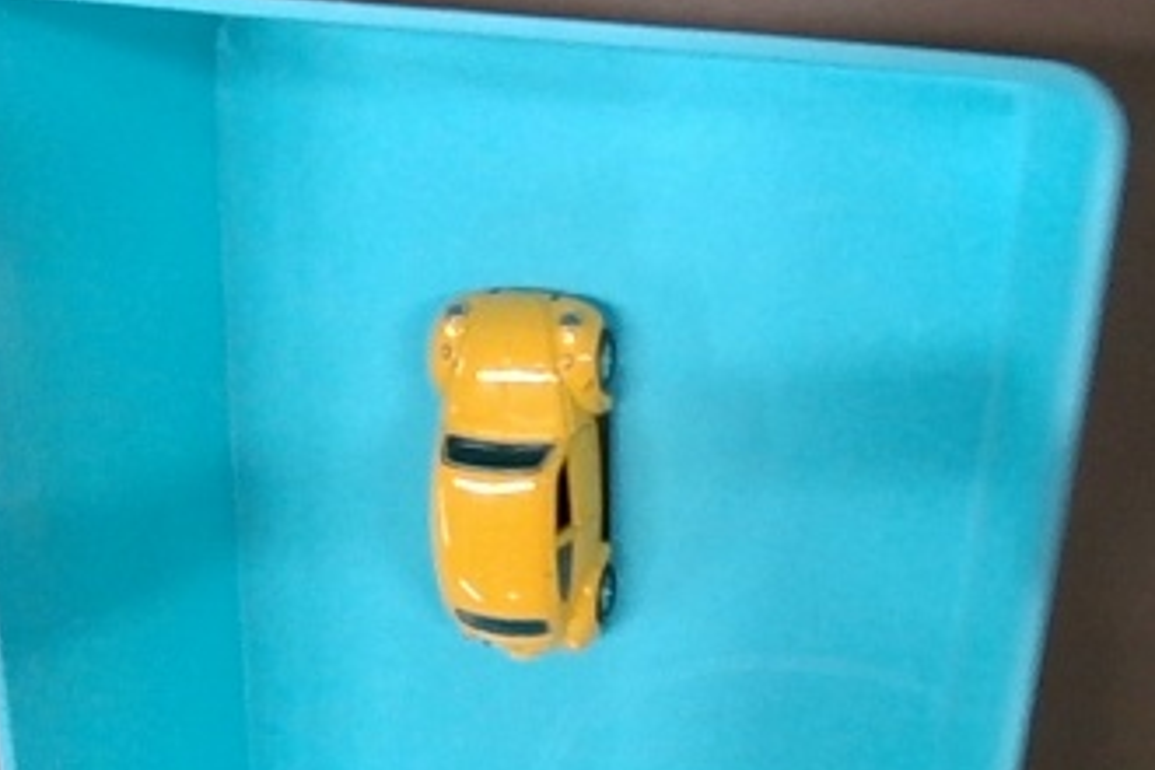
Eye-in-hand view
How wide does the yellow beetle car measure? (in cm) 4.8
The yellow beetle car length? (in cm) 10.3
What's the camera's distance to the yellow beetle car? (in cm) 36.6
